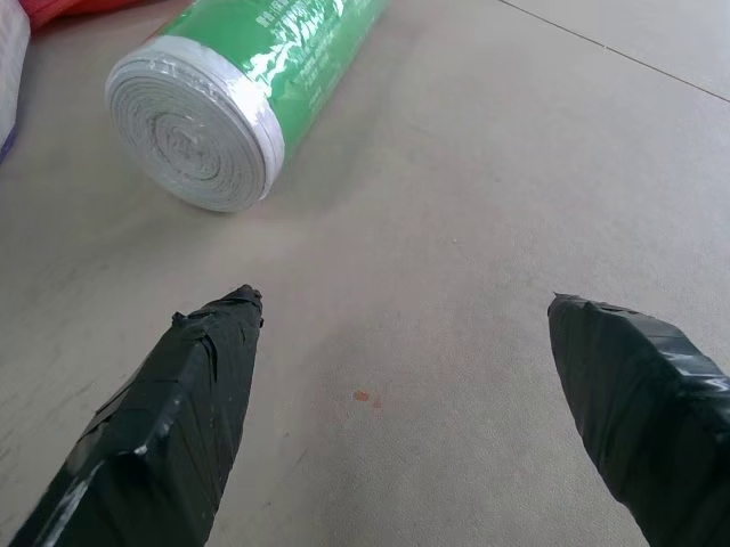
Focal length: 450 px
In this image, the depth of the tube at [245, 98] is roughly 5 in.
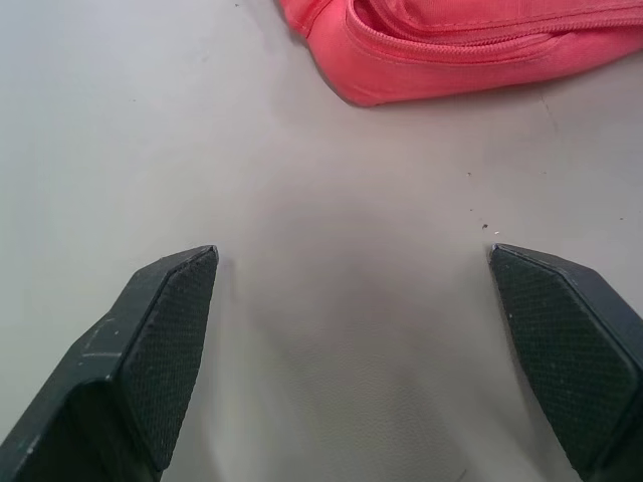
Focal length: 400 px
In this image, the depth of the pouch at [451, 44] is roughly 4 in.
